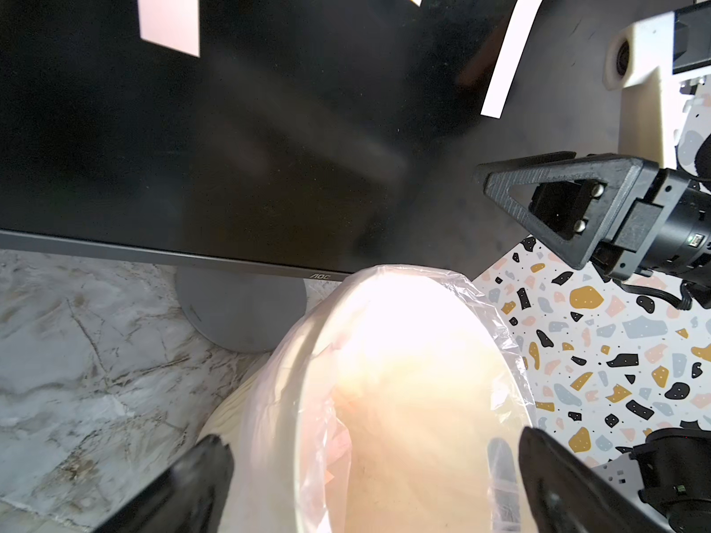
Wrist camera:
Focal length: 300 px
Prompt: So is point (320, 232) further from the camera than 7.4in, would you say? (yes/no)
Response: Yes

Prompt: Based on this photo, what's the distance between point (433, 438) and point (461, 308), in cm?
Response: 15.6cm

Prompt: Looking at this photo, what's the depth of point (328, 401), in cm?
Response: 14.7cm

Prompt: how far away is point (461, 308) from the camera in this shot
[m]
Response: 0.285m

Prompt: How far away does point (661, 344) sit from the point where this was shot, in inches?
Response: 21.8in

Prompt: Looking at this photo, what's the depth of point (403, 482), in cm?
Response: 35.6cm

